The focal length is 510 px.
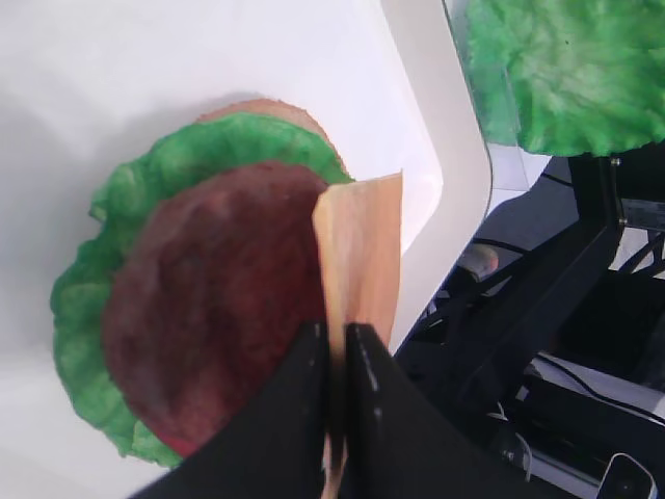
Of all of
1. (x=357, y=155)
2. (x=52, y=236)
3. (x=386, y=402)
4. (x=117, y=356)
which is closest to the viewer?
(x=386, y=402)

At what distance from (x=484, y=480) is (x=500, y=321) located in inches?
16.92

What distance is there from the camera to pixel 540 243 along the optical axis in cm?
52.3

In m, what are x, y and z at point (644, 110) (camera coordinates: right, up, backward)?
(0.155, 0.058, -0.256)

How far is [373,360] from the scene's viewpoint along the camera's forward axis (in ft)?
0.32

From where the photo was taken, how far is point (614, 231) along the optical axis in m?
0.47

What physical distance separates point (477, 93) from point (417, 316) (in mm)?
119

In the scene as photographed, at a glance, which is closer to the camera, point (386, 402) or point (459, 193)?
point (386, 402)

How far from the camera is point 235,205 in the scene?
0.443ft

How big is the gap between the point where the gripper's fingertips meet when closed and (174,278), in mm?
44

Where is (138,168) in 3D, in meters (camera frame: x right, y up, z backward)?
(-0.053, 0.016, -0.138)

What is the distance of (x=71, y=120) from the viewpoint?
14.5cm

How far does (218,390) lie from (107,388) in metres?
0.03

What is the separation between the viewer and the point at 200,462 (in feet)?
0.21

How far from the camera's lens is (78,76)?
0.472 feet

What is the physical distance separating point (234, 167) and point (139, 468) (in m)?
0.12

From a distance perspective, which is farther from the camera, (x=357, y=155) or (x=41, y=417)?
(x=357, y=155)

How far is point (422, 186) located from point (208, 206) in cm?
15.7

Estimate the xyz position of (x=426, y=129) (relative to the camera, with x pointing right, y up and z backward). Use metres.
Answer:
(0.047, 0.049, -0.257)

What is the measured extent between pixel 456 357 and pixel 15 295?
395 mm

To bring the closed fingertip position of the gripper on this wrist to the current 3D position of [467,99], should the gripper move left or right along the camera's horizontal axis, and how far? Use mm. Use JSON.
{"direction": "right", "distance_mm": 61}

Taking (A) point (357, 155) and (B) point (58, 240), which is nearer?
(B) point (58, 240)

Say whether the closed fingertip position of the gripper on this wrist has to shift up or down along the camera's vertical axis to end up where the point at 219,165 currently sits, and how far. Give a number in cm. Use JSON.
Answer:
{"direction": "up", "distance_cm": 4.6}

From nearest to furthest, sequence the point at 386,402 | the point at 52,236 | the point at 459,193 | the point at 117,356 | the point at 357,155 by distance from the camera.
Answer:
the point at 386,402
the point at 117,356
the point at 52,236
the point at 357,155
the point at 459,193

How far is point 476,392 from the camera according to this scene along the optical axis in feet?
1.50

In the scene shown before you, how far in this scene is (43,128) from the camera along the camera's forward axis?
0.461 ft

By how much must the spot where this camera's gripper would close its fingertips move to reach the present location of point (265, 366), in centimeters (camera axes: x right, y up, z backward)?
(-2.1, -1.4, -3.1)
